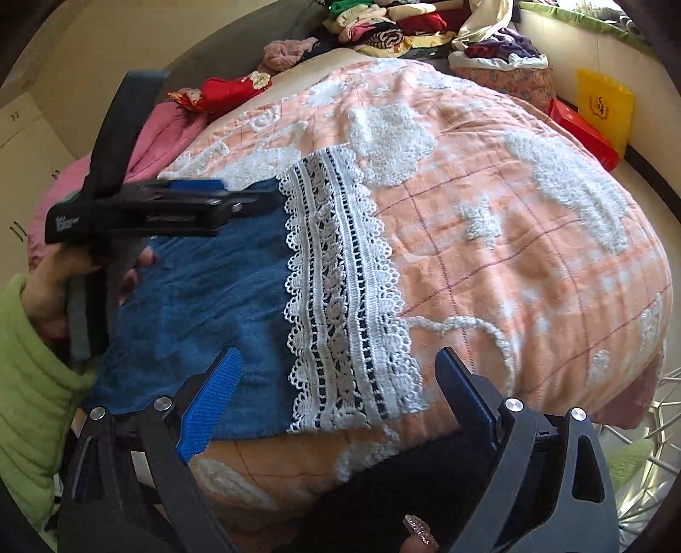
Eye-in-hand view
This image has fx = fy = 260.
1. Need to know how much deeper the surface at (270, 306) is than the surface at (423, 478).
Close to 2.6 inches.
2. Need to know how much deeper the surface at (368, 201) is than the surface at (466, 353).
Close to 1.9 inches.
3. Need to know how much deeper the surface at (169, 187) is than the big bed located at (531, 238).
Close to 2.0 inches.
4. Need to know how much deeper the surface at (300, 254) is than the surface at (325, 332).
Close to 1.6 inches.
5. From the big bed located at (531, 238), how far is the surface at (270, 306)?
Just about 6.8 inches.
